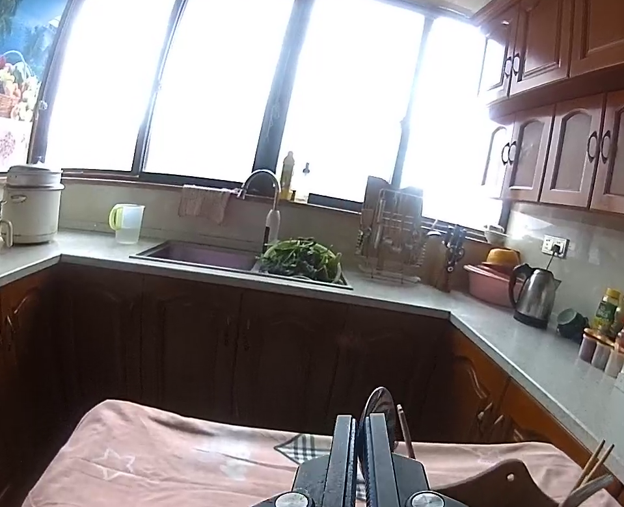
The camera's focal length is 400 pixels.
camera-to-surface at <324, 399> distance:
1.4 metres
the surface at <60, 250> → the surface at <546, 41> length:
1.9 metres
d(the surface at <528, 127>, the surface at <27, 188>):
2.0 metres
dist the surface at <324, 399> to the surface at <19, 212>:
1.4 metres
